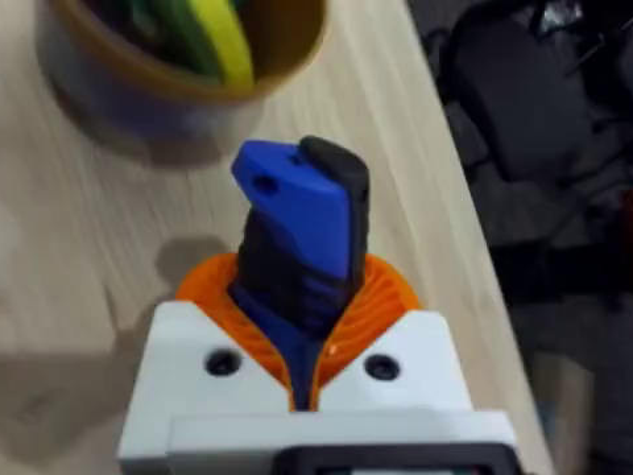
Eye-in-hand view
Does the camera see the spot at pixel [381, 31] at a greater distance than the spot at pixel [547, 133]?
no
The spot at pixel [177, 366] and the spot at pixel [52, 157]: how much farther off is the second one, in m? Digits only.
0.130
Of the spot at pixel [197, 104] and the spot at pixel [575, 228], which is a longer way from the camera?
spot at pixel [575, 228]
